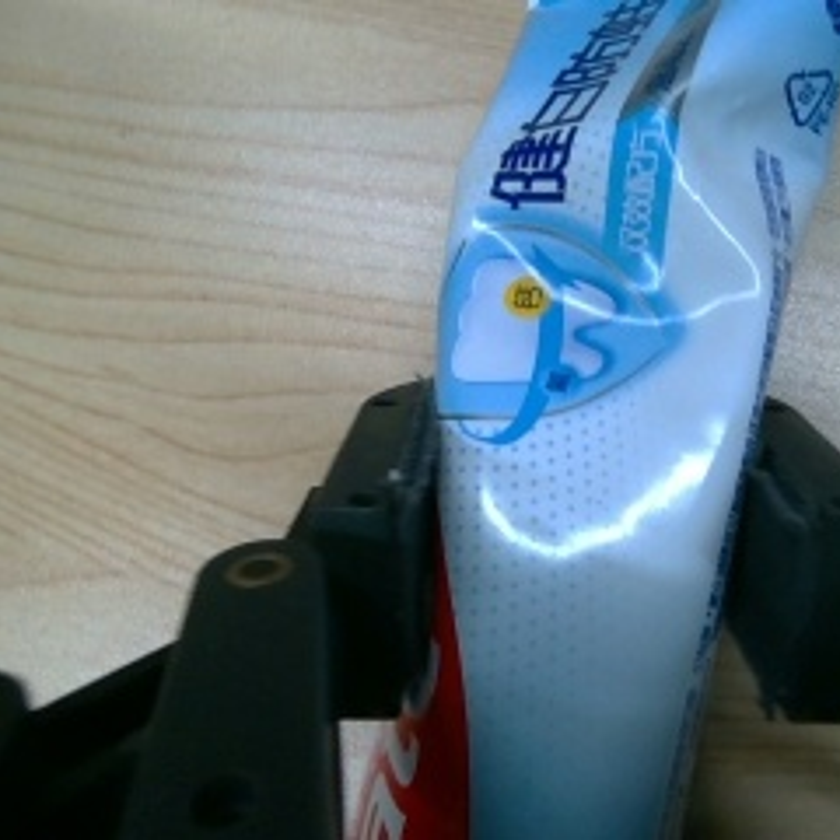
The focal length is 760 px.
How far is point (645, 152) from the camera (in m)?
0.079
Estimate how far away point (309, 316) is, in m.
0.123
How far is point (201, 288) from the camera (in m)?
0.126
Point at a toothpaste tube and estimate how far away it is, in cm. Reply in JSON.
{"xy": [642, 173], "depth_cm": 7.9}
